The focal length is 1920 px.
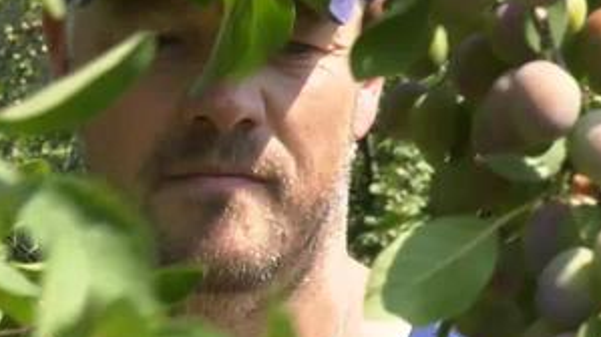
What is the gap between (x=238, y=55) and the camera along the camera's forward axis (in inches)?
45.6

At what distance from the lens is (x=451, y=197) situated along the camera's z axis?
102 cm

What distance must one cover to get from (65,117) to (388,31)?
0.30m

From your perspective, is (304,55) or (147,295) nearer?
(147,295)

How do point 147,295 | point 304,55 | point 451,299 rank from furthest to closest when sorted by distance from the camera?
1. point 304,55
2. point 451,299
3. point 147,295

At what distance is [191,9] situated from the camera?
6.57 ft

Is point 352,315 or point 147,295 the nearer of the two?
point 147,295

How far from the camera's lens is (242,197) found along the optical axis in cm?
209

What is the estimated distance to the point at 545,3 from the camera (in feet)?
2.94

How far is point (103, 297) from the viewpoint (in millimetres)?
625

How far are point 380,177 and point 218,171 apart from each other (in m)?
3.65

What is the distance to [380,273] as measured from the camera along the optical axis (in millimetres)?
923

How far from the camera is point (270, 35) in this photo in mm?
1162

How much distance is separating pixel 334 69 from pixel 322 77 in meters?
0.03

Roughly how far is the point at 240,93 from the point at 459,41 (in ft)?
3.32

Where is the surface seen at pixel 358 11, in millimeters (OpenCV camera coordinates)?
(64, -174, 2122)

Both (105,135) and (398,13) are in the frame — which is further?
(105,135)

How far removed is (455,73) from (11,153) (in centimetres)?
451

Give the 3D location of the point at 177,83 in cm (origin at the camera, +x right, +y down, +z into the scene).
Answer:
(-13, -9, 207)

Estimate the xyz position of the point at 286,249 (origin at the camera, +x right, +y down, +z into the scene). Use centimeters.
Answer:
(-2, 9, 218)

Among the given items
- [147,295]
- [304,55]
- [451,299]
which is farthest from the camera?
[304,55]

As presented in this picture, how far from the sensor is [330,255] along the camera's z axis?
239 cm

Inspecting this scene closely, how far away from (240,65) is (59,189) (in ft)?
1.63
